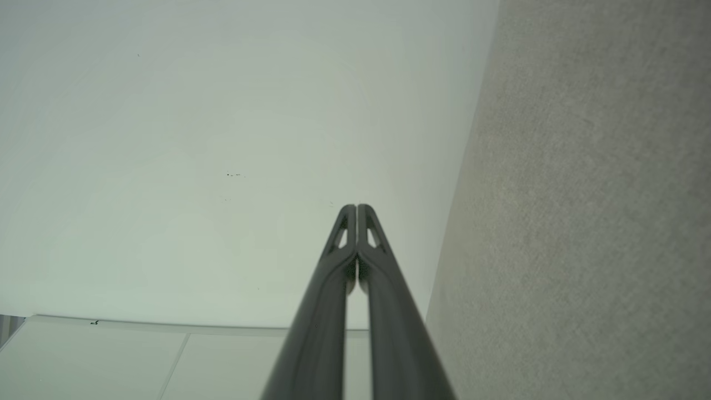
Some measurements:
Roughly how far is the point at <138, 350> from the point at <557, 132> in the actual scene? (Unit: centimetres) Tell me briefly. Approximately 99.3 centimetres.
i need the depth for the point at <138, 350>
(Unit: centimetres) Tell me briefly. The camera is 69.5 centimetres from the point at <138, 350>.
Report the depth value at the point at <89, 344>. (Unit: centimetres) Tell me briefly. The camera is 70.3 centimetres from the point at <89, 344>.
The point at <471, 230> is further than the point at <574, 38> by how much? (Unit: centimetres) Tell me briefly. The point at <471, 230> is farther by 14.7 centimetres.
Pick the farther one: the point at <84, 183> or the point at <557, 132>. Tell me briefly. It would be the point at <84, 183>.
